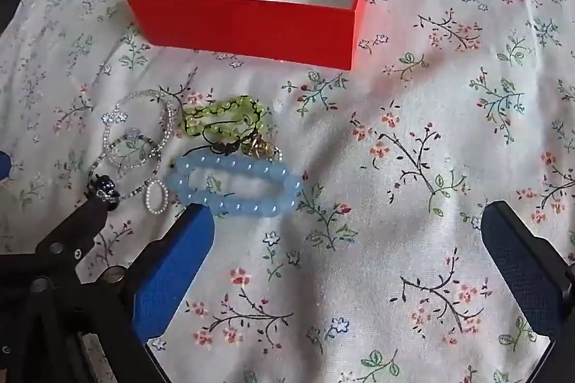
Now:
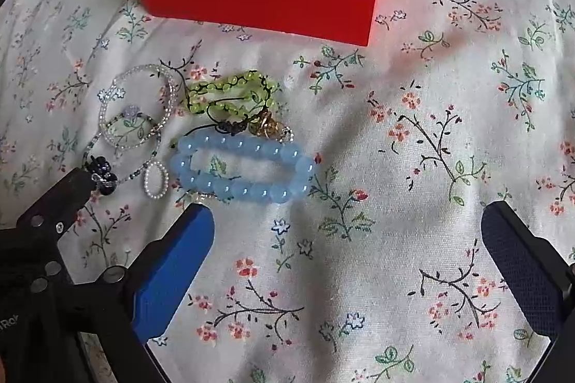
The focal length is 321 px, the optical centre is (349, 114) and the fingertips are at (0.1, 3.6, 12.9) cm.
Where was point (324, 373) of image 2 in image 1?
[312, 375]
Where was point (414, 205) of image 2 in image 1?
[394, 217]
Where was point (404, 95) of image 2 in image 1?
[384, 115]
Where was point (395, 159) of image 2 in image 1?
[377, 175]
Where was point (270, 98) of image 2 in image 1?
[260, 121]
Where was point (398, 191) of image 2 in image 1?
[379, 204]
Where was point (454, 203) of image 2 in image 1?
[433, 214]
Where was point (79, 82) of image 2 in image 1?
[84, 106]
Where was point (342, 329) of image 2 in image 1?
[328, 333]
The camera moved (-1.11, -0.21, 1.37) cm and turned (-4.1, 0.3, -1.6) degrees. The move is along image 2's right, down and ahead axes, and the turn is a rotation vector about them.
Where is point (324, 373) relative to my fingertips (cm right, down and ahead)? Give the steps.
In image 1: (312, 375)
Lens distortion: too large to triangulate
Depth ≈ 11.8 cm
Right of the camera ≈ -1.2 cm
Down from the camera ≈ 12.6 cm
From the fingertips = (right, down, depth) − fingertips = (-1.2, 12.6, 11.8) − (0.1, 3.6, 12.9) = (-1.3, 9.0, -1.1) cm
Between the fingers? no
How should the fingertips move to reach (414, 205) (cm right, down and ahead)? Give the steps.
In image 1: (394, 217)
Lens distortion: small
Without the rotation = (394, 217) rotated by (4.1, -0.3, 1.6) degrees = (389, 193)
Shift in x = 389 − 414 = -25 px
Pixels from centre = 389 − 349 = 40 px
Depth = (focal length × move right − pixels from centre × move ahead) ÷ shift = (321 × (-1.11) − 40 × 1.37) ÷ (-25) = (-356.31 − 54.8) ÷ (-25) = -411.11 ÷ (-25) = 16.4 cm
Right of the camera ≈ 3.5 cm
Down from the camera ≈ 4.9 cm
From the fingertips = (right, down, depth) − fingertips = (3.5, 4.9, 16.4) − (0.1, 3.6, 12.9) = (3.4, 1.3, 3.5) cm
Between the fingers? no
